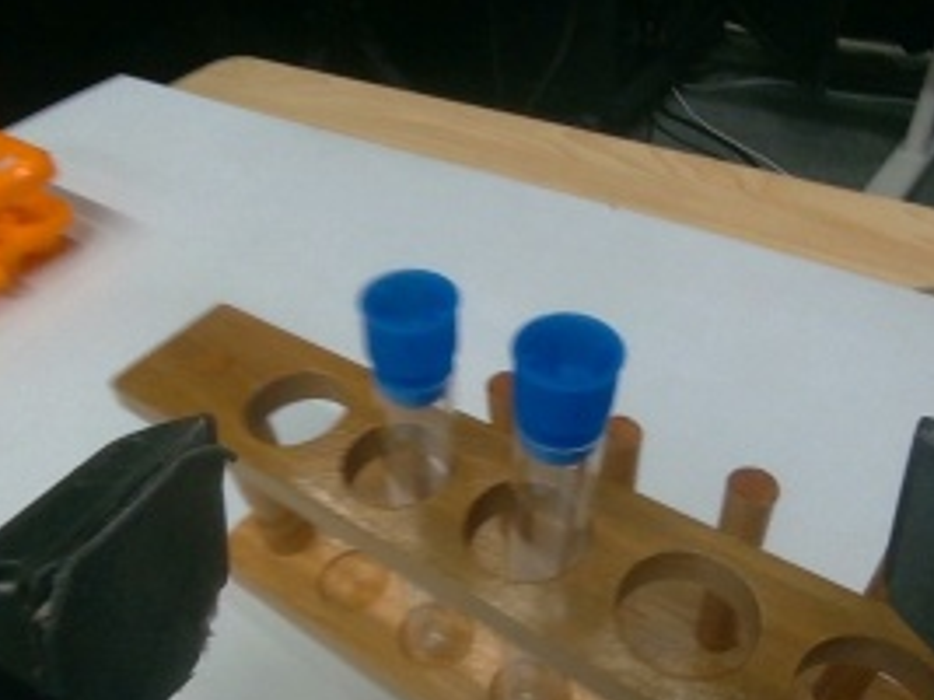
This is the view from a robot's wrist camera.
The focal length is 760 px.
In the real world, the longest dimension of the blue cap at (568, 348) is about 0.021 meters.
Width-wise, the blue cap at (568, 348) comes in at 0.014 meters.
